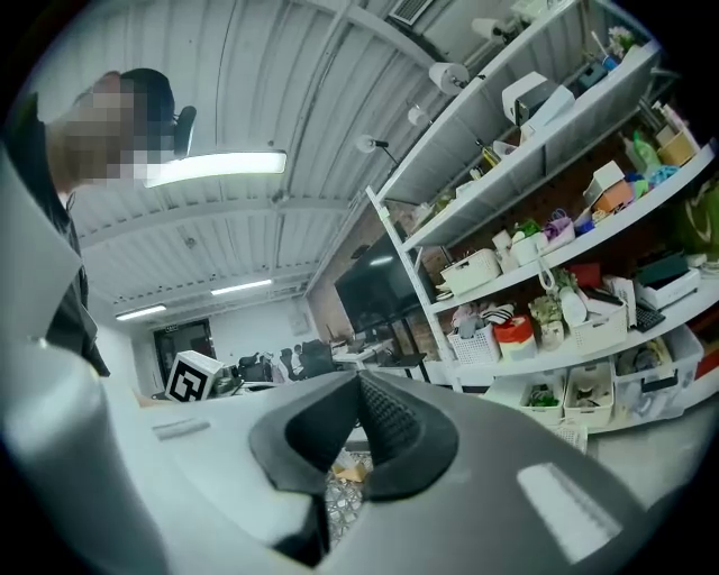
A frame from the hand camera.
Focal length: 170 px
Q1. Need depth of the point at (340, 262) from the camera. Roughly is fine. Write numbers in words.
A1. ten feet

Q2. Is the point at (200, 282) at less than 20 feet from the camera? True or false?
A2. true

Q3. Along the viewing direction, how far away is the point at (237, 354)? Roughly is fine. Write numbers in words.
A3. twelve feet

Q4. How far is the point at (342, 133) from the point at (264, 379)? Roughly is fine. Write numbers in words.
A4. ten feet

